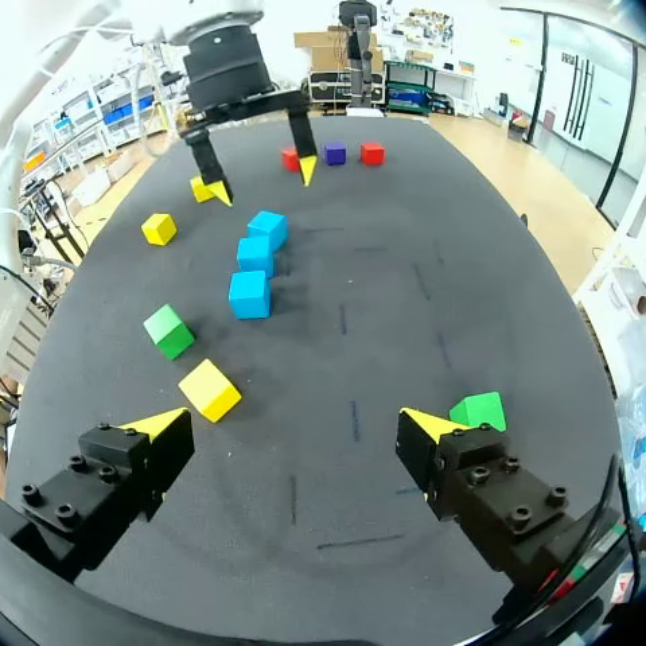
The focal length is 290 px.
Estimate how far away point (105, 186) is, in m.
2.281
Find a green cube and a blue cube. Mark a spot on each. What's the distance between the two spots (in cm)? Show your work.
Green cube: at (168, 333), depth ≈ 21.3 cm
Blue cube: at (249, 295), depth ≈ 22.9 cm
Offset in the image plane ≈ 7.3 cm
Depth offset = 22.9 - 21.3 = 1.6 cm
Straight-line distance = sqrt(offset in the image plane^2 + depth offset^2) = sqrt(7.3^2 + 1.6^2) = 7.5 cm
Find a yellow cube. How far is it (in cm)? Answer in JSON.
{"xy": [207, 389], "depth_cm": 18.3}
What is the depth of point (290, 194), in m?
0.371
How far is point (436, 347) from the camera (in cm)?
22.1
